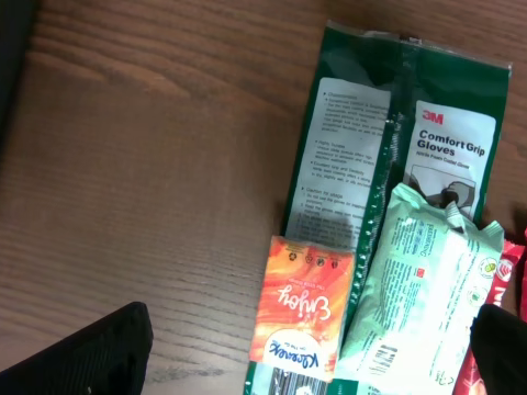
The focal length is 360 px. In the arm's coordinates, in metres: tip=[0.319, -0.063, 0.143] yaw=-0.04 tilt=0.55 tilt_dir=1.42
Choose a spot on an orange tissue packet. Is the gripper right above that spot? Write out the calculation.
Orange tissue packet: at (302, 305)
Spot straight below the gripper: (293, 274)
Error right in the picture ≈ 0.006 m
Error up in the picture ≈ -0.017 m
Picture right, in the arm's axes = (cos(yaw), sin(yaw)) = (cos(-0.04), sin(-0.04)) = (0.999, -0.040)
Picture up, in the arm's axes = (-sin(yaw), cos(yaw)) = (0.040, 0.999)
Move = error right × picture right + error up × picture up = 0.006 × (0.999, -0.040) + (-0.017) × (0.040, 0.999) = (0.005, -0.017) m
Goal = tip + move = (0.319, -0.063) + (0.005, -0.017) = (0.324, -0.080) m
Length of the move = √(0.005² + (-0.017)²) = 0.018 m
Lined up (within 0.02 m)? 0.018 < 0.02, so yes
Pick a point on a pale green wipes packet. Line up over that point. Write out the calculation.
Pale green wipes packet: at (436, 257)
Spot straight below the gripper: (293, 274)
Error right in the picture ≈ 0.086 m
Error up in the picture ≈ 0.010 m
Picture right, in the arm's axes = (cos(yaw), sin(yaw)) = (cos(-0.04), sin(-0.04)) = (0.999, -0.040)
Picture up, in the arm's axes = (-sin(yaw), cos(yaw)) = (0.040, 0.999)
Move = error right × picture right + error up × picture up = 0.086 × (0.999, -0.040) + 0.010 × (0.040, 0.999) = (0.086, 0.007) m
Goal = tip + move = (0.319, -0.063) + (0.086, 0.007) = (0.405, -0.056) m
Length of the move = √(0.086² + 0.007²) = 0.086 m
Lined up before the move (within 0.02 m)? 0.086 ≥ 0.02, so no
